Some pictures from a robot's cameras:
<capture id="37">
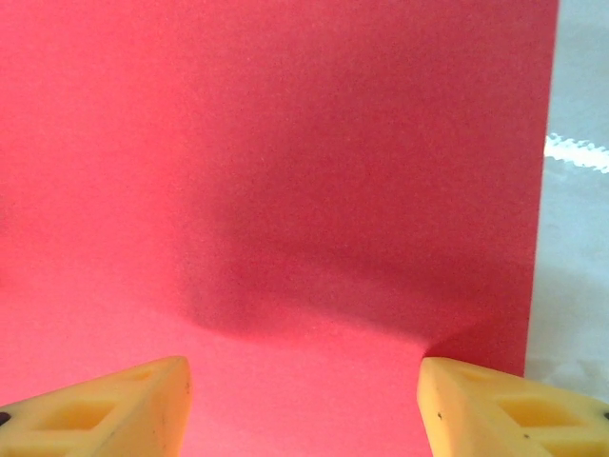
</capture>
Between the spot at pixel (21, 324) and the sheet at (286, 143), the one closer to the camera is the sheet at (286, 143).
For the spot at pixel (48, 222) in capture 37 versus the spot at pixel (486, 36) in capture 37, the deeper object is the spot at pixel (48, 222) in capture 37.
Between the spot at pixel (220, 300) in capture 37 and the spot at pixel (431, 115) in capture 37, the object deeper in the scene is the spot at pixel (220, 300) in capture 37.
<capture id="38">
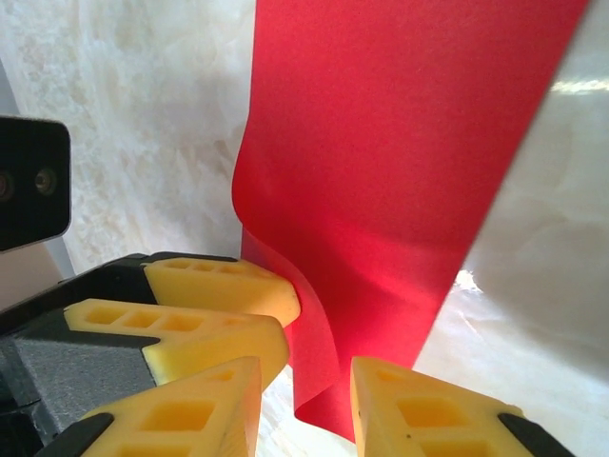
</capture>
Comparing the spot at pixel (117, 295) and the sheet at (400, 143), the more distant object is the spot at pixel (117, 295).
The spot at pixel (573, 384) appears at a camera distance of 8.8 cm.
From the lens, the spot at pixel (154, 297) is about 14.2 cm away.
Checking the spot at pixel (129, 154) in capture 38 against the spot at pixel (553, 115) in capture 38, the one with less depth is the spot at pixel (553, 115) in capture 38.
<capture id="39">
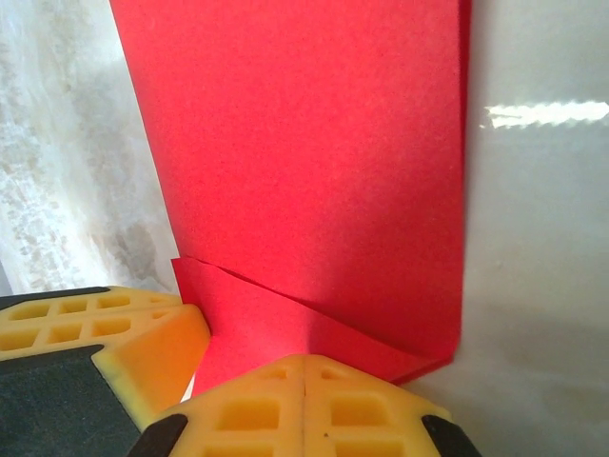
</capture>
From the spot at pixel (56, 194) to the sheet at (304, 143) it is 20.2 cm.
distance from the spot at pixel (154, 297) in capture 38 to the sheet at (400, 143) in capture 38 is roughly 10.4 cm
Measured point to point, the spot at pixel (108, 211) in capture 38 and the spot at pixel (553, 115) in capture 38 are 33.6 cm apart.
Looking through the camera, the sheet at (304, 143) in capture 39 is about 7.4 cm away.
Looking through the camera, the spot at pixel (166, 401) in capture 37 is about 7.8 cm away.
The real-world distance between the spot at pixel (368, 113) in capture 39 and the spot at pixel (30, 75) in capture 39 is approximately 19.5 cm.
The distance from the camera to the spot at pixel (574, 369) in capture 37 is 8.0 cm.
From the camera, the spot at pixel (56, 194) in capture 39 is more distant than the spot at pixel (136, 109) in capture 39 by 9.6 cm.
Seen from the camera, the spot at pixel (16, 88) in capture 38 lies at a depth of 44.5 cm.
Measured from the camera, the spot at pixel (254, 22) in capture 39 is 7.4 cm away.
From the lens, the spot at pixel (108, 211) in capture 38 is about 32.7 cm away.
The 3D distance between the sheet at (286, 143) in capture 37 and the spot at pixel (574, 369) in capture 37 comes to 7.9 cm.
